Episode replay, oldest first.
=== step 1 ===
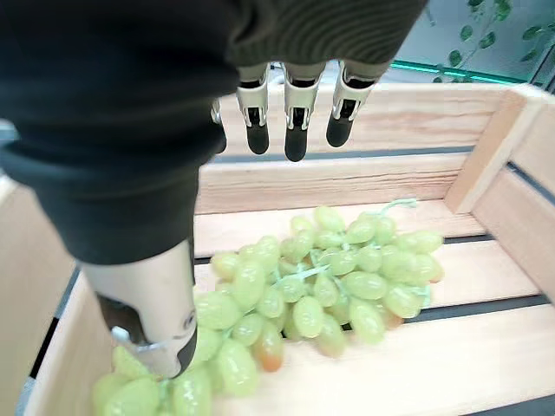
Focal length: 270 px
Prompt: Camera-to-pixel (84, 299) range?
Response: 15.1 centimeters

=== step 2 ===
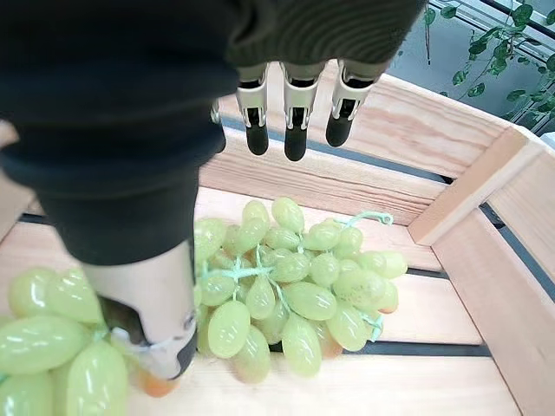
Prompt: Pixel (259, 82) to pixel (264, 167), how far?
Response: 13.8 centimeters

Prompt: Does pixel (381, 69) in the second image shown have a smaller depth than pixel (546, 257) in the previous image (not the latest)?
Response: yes

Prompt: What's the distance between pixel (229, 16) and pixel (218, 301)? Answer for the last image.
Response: 14.9 centimeters

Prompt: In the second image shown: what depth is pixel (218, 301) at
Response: 16.7 centimeters

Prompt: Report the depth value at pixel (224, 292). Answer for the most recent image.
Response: 16.9 centimeters

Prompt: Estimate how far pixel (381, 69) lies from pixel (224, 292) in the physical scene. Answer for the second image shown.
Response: 13.8 centimeters

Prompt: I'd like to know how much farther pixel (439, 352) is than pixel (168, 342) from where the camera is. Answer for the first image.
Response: 15.4 centimeters

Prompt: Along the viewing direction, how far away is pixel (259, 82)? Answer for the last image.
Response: 13.3 centimeters

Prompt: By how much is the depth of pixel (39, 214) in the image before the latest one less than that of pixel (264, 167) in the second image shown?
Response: 13.1 centimeters

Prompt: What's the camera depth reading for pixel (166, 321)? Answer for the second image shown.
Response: 6.9 centimeters

